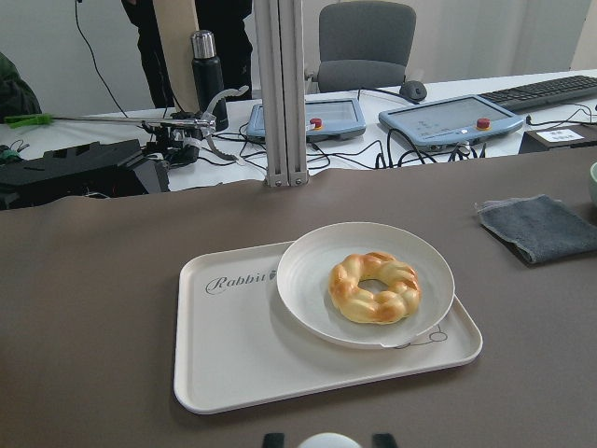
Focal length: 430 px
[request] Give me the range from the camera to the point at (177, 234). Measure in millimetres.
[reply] 618 millimetres or so.
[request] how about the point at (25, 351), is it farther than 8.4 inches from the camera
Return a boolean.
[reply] true
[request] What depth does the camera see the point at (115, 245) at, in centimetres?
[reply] 60.2 centimetres, roughly.
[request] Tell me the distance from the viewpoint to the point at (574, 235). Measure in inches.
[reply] Looks like 22.3 inches.
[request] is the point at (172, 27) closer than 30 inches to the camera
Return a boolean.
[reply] false
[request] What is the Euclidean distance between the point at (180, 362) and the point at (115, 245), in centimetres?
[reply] Approximately 24.4 centimetres.
